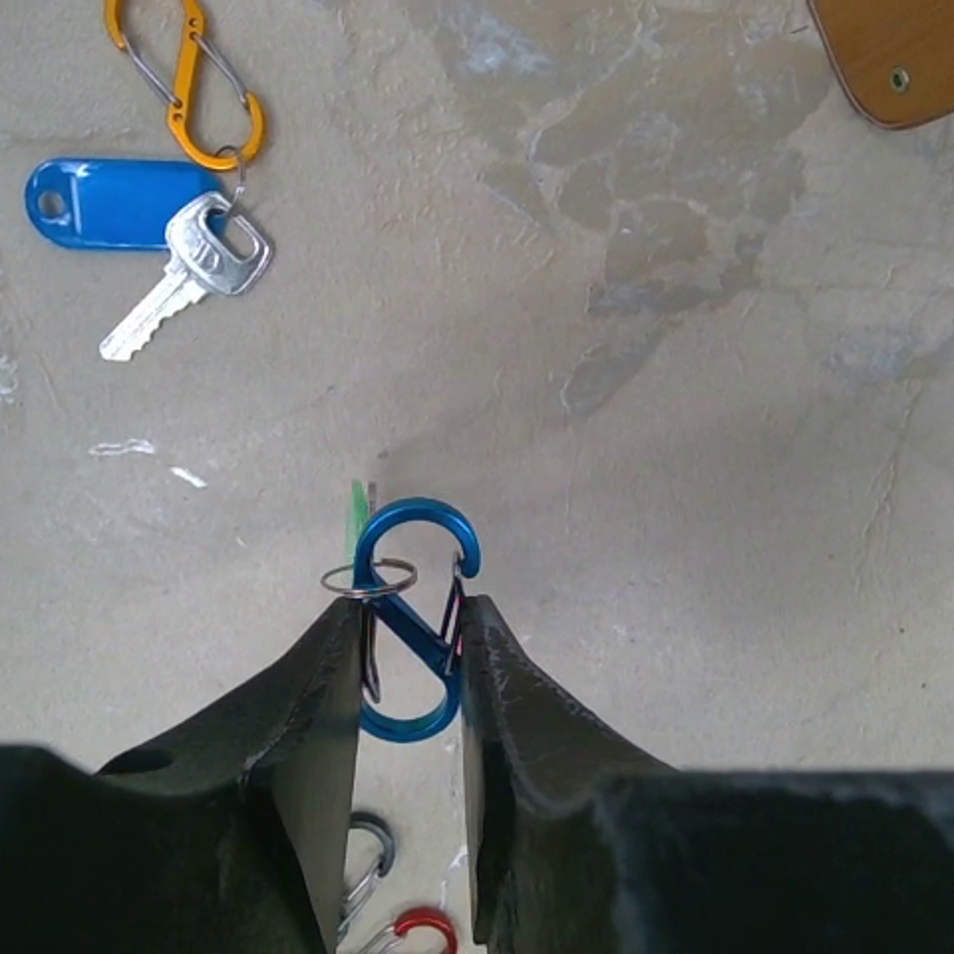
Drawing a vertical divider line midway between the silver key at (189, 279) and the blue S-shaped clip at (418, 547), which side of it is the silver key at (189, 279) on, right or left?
left
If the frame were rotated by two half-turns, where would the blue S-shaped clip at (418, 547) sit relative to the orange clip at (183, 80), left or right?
right
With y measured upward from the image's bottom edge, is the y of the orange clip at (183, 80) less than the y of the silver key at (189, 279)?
no
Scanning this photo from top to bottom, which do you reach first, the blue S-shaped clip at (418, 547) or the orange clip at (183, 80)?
the orange clip
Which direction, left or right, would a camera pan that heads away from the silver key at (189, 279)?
right
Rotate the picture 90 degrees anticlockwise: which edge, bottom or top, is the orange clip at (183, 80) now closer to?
bottom
